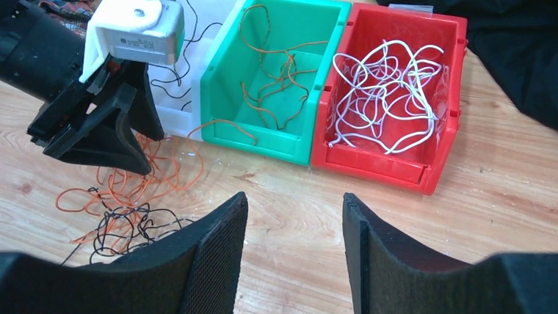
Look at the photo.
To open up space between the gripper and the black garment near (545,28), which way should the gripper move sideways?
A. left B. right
A. left

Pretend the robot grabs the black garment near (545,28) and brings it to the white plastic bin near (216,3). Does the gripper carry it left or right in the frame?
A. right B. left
B. left

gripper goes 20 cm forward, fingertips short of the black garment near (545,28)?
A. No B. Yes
B. Yes

